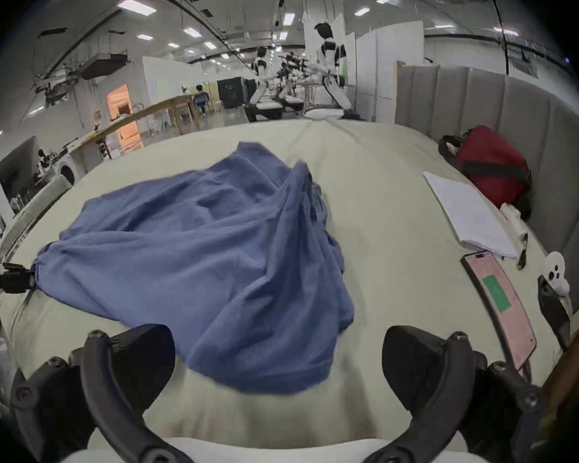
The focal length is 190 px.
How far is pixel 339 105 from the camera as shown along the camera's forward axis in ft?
6.73

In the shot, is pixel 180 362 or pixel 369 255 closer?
pixel 180 362

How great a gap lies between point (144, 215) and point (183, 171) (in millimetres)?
199

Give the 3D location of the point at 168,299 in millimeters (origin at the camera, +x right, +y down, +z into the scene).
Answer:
(-118, 67, 154)

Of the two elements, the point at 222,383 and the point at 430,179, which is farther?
the point at 430,179

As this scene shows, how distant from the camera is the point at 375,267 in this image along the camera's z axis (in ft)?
0.59

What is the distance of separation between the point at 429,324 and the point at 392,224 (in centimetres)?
13.5

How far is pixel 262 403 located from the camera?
9.6cm

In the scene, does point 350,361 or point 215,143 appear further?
point 215,143

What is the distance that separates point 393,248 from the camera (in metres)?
0.20

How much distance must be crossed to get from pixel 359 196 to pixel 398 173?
0.488 feet

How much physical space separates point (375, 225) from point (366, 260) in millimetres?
61

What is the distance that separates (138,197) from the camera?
0.30 metres

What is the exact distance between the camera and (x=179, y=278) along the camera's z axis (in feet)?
0.56

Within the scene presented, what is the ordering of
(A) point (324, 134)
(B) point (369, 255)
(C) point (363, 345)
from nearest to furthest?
(C) point (363, 345)
(B) point (369, 255)
(A) point (324, 134)

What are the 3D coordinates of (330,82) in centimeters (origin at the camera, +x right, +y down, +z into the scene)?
(53.0, -183.4, 184.1)

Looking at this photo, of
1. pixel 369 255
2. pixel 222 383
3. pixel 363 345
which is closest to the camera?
pixel 222 383

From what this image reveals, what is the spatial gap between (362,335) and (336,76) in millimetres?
2630

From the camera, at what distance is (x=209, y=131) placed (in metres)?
0.84

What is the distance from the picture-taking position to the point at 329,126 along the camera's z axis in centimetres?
69.4

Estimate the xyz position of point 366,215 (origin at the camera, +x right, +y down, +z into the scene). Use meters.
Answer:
(0.104, -0.021, 0.243)

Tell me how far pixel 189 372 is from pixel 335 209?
248 mm

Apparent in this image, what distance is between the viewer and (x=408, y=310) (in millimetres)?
143
